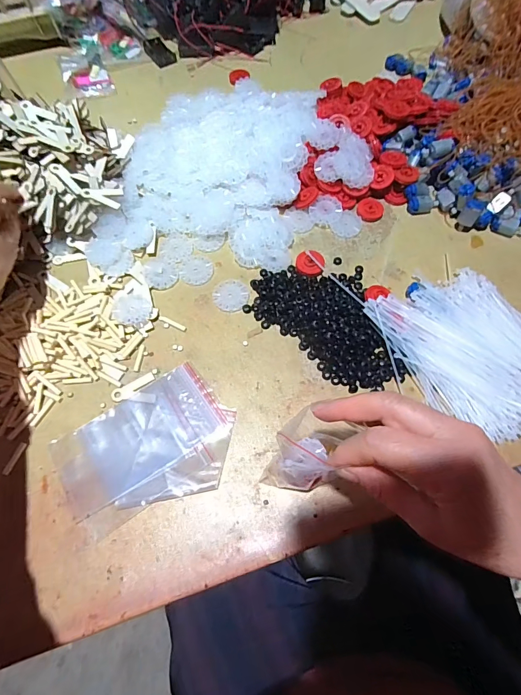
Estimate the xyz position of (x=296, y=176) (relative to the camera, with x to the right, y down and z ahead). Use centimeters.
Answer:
(4.4, -20.8, 44.0)

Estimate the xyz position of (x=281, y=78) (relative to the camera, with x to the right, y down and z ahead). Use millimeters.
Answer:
(32, -415, 558)

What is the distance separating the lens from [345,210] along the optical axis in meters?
0.45

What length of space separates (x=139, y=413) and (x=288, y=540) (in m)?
0.18

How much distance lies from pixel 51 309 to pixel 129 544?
0.831 ft

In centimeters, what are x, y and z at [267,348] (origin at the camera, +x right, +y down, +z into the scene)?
(0.8, 0.1, 38.3)

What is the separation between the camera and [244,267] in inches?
16.74

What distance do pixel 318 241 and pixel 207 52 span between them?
40.5 cm

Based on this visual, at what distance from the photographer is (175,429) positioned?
0.35m

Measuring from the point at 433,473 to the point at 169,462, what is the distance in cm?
23.1

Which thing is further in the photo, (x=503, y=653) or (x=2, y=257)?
(x=503, y=653)

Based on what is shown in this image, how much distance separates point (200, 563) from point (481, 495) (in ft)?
0.74

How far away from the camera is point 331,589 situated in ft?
2.86

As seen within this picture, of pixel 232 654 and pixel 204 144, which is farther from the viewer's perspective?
pixel 204 144

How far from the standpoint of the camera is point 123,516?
31.8 centimetres

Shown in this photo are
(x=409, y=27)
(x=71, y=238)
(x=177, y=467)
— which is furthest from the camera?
(x=409, y=27)

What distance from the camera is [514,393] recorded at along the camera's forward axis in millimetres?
347

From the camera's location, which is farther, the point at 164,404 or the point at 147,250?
the point at 147,250

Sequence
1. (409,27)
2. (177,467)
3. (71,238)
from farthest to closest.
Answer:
(409,27) → (71,238) → (177,467)

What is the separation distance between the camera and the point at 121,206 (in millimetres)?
432

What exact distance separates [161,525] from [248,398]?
13.6cm

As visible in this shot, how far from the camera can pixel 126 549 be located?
12.16 inches

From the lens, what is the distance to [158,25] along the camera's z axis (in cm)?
59.8
